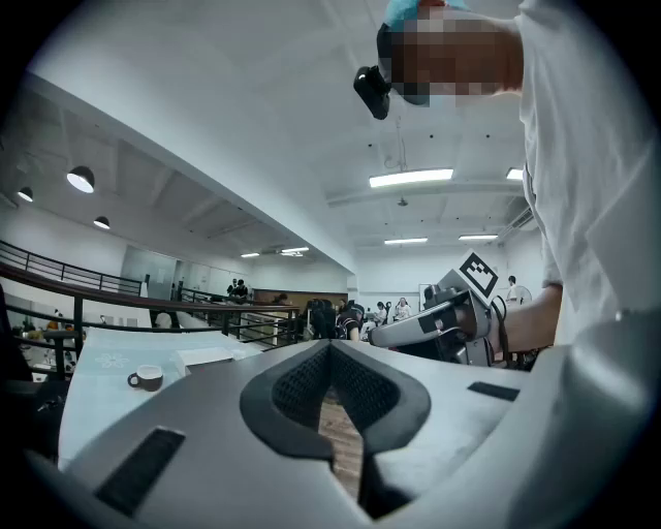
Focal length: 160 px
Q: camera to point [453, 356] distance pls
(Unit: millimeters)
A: 138
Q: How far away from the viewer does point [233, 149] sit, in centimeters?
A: 139.8
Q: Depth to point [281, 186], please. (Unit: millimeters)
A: 2200
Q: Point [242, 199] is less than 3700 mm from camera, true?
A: Yes.
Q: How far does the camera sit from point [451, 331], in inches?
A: 5.7
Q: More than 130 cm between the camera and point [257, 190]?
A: Yes.
